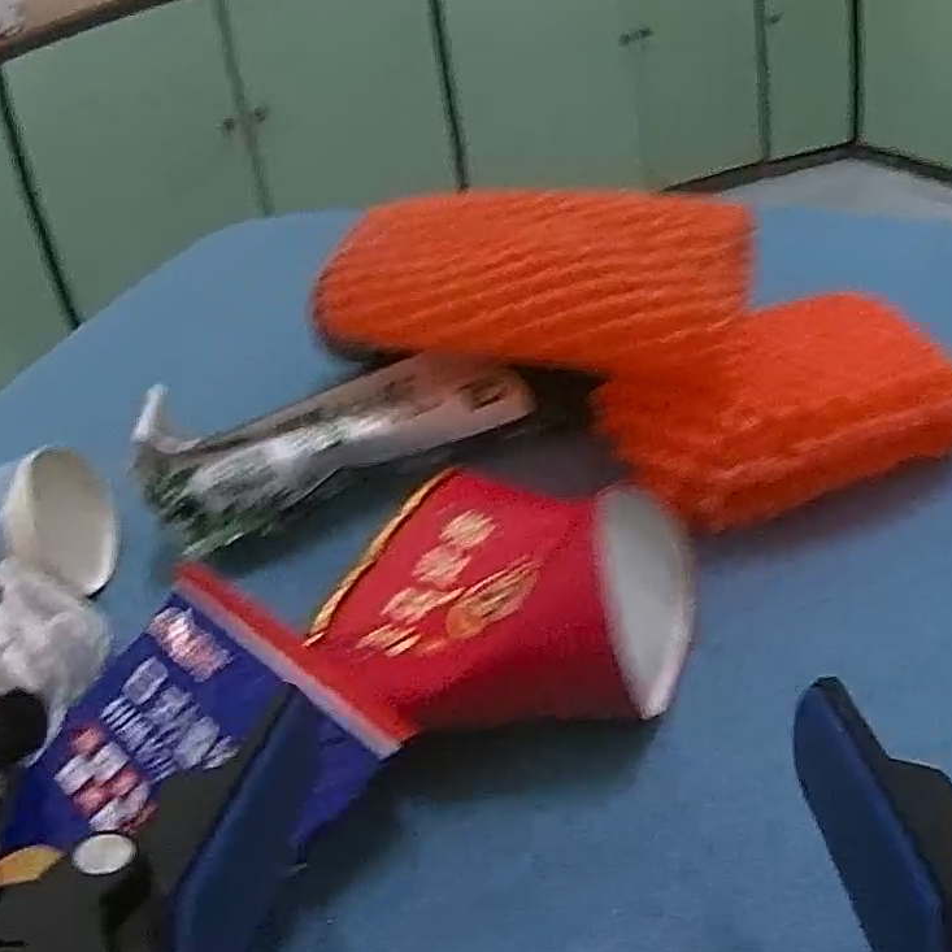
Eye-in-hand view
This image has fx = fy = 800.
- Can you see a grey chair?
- No.
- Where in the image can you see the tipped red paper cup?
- column 516, row 609
